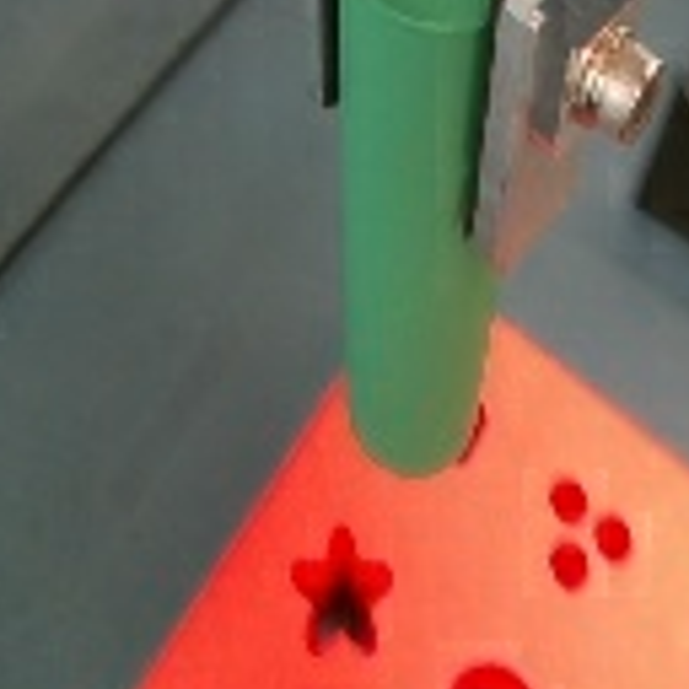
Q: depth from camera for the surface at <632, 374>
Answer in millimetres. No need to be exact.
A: 409 mm.
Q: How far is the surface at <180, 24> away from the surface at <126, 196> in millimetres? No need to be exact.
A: 87 mm.
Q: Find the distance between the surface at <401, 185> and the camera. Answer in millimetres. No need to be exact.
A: 139 mm.
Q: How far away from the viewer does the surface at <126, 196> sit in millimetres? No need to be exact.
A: 451 mm.
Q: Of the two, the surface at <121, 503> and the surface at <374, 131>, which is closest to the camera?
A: The surface at <374, 131>.
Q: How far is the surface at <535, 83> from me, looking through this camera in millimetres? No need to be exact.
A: 111 mm.
